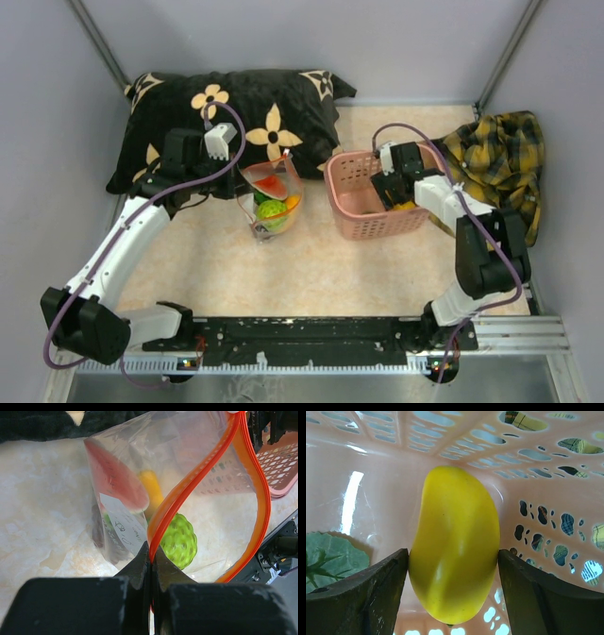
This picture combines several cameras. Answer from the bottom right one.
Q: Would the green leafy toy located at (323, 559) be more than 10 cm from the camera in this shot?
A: Yes.
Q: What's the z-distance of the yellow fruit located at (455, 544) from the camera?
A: The depth is 11.7 cm.
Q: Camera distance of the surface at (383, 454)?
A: It's 15.3 cm away.
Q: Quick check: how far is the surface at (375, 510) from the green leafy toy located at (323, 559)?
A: 5.9 cm or so.
